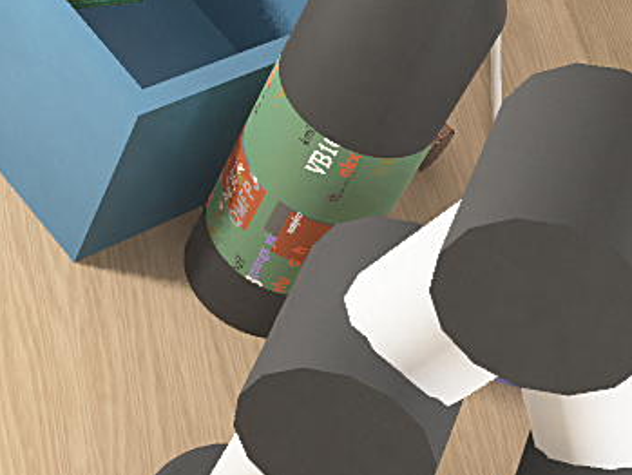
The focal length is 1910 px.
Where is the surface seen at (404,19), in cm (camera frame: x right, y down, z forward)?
(4.0, -9.9, 86.7)

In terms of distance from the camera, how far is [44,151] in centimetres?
100.9

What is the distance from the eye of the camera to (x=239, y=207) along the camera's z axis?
3.238 ft

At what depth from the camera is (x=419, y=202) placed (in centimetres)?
114.7

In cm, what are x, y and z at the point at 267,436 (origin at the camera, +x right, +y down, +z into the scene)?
(-2.0, 8.1, 78.5)

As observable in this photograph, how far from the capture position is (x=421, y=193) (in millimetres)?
1152

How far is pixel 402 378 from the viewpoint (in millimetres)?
754

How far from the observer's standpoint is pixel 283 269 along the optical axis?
0.995 metres

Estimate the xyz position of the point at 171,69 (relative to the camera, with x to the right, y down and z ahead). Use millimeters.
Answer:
(-85, -98, 1137)

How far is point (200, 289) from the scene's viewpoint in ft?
3.399

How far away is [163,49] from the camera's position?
114.5 centimetres

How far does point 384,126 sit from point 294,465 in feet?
0.637

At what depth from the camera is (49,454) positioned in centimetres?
94.7
